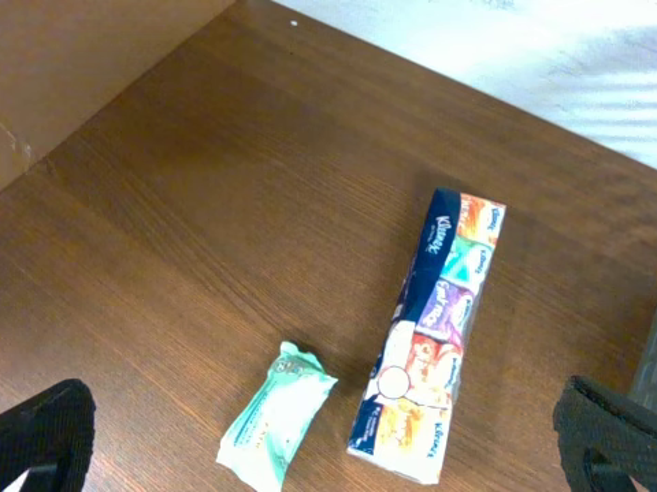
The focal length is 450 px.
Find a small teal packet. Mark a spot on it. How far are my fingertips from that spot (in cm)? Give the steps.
Where the fingertips would meet: pixel (337, 404), depth ≈ 9.5 cm
Small teal packet: pixel (263, 438), depth ≈ 36.1 cm
Forward = object depth - fingertip depth = 36.1 - 9.5 = 26.6 cm
Right of the fingertips ≈ -6.3 cm
Down from the fingertips ≈ 12.2 cm
Distance = √(forward² + right² + down²) = √(26.6² + (-6.3)² + 12.2²) = 29.9 cm
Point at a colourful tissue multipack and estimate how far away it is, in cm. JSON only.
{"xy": [405, 407], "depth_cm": 35.7}
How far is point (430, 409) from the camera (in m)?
0.356
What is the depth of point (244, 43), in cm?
65.3
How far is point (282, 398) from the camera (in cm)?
37.4
